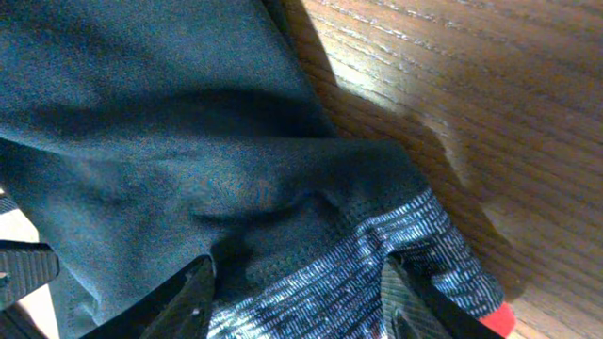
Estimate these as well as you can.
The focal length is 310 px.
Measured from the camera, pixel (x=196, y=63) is 10.4cm away.
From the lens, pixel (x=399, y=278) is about 8.0cm away.
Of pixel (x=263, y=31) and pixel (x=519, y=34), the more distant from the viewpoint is pixel (x=263, y=31).
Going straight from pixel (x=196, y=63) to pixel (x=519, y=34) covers 9.3cm.
